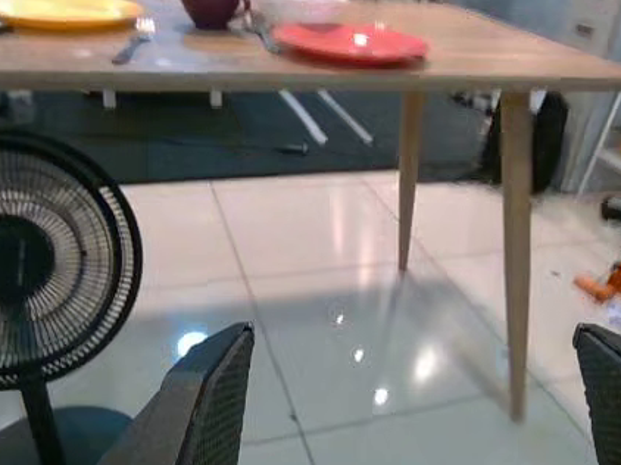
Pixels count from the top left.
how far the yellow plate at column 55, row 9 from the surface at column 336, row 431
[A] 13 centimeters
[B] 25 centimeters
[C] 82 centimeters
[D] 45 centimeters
[C] 82 centimeters
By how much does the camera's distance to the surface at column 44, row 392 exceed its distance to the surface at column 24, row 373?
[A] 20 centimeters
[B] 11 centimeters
[B] 11 centimeters
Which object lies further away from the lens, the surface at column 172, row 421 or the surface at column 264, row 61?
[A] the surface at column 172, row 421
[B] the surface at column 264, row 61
[B] the surface at column 264, row 61
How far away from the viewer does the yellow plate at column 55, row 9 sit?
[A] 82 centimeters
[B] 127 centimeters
[A] 82 centimeters
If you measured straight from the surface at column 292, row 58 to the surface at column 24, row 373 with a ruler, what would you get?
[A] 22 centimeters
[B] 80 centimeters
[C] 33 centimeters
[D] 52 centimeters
[D] 52 centimeters
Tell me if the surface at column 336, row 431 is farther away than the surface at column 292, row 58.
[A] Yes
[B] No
[A] Yes
